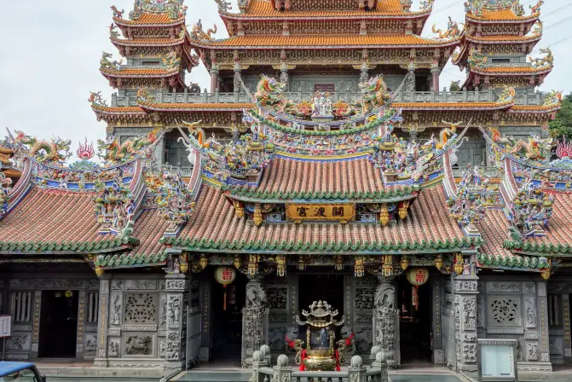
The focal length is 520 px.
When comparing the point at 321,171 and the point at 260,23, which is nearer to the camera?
the point at 321,171

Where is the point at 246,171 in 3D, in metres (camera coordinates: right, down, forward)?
(-1.06, -0.52, 14.25)

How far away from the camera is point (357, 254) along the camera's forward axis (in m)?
12.9

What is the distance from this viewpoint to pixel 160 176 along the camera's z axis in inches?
594

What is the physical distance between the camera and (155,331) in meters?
13.8

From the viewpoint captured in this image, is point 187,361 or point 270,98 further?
point 270,98

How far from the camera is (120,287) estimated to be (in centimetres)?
1401

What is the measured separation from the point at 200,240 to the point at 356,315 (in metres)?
5.07

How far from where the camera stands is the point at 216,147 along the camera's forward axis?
49.1ft

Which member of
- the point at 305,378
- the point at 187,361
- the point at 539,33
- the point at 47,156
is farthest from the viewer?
the point at 539,33

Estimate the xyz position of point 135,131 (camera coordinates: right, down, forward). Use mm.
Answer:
(-9193, -3636, 32421)

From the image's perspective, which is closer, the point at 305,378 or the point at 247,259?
the point at 305,378

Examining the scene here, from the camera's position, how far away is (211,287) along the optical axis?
15.8m

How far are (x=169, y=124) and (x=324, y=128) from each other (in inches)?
693

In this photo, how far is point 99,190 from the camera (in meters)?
14.4

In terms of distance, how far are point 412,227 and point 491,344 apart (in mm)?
3574

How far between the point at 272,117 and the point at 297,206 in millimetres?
3542

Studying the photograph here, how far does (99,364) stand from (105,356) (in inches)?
9.6

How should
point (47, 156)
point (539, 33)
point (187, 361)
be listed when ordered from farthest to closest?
point (539, 33) > point (47, 156) > point (187, 361)

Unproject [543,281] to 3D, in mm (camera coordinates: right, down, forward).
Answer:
(6739, 2374, 13366)

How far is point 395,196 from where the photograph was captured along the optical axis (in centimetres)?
1347

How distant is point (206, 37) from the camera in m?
33.3

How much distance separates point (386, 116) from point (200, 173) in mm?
5920
